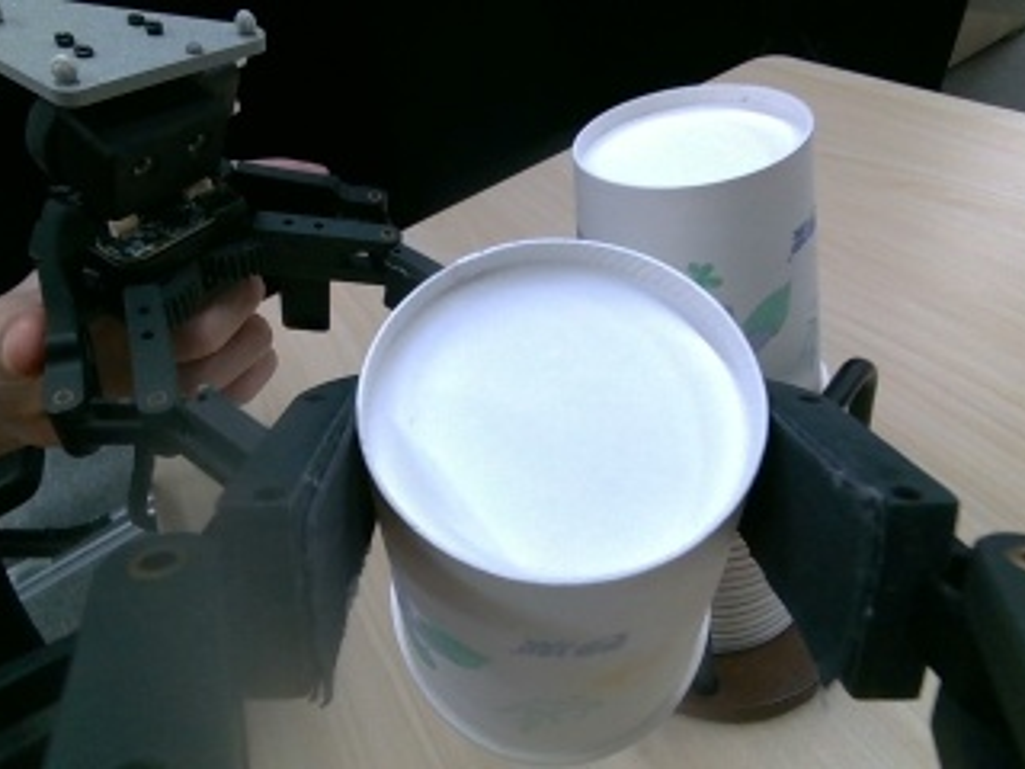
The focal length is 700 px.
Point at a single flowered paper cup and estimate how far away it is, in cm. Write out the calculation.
Location: (555, 466)
Edge pixels: (360, 441), (728, 551)
Span in the image = √((728 − 360)² + (551 − 441)²) = 384 px
Real span ≈ 4.5 cm
Distance from the camera = focal length × real span / span in the image = 700 × 4.5 / 384 = 8.2 cm
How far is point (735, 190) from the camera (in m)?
0.141
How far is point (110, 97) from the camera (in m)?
0.169
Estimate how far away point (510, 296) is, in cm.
9.3
